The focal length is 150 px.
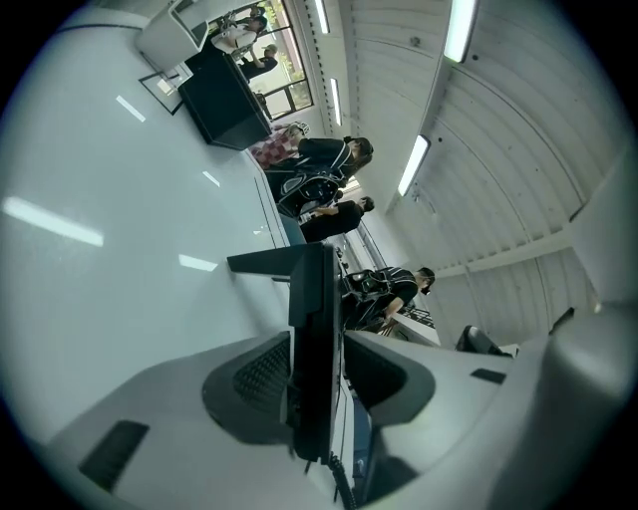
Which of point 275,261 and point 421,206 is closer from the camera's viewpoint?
point 275,261

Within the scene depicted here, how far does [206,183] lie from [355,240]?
421.6cm

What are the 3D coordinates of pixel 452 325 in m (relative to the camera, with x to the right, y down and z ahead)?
(3.091, 1.587, 2.610)

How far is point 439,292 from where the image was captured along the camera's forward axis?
2886 millimetres

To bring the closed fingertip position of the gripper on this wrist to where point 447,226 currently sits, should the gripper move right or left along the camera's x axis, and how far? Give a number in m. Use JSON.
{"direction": "right", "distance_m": 2.152}

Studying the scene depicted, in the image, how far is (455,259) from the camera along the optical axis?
6.890 ft

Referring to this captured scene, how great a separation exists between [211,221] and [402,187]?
2.920 metres

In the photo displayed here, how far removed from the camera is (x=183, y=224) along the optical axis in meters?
0.107

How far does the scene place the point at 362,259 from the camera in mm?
4100

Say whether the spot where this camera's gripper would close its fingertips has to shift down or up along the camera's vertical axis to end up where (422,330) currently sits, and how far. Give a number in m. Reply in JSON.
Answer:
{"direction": "down", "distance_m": 2.410}

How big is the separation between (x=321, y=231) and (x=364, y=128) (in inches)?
123.44

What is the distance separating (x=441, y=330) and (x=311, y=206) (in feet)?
13.657

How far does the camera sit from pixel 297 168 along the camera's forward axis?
3.069ft

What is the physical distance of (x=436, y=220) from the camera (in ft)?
7.389

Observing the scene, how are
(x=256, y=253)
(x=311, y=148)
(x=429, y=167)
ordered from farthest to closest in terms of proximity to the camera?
1. (x=429, y=167)
2. (x=311, y=148)
3. (x=256, y=253)

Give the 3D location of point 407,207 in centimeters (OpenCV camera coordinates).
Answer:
(197.6, -108.7, 296.8)

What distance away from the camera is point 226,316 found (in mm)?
118

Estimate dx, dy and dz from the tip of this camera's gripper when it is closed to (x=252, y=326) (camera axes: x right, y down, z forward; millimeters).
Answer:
(-77, 21, 34)

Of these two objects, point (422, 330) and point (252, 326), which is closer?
point (252, 326)

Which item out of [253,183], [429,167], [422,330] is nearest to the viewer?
[253,183]

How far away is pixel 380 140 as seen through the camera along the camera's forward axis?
2.658 metres

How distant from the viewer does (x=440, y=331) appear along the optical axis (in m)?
2.890

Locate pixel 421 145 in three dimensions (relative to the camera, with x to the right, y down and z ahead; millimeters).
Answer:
(1307, -1407, 1430)

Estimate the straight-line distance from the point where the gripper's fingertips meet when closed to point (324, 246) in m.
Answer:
0.061

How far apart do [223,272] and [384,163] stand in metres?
3.933

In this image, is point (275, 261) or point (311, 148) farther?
point (311, 148)

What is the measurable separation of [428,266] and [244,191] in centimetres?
386.9
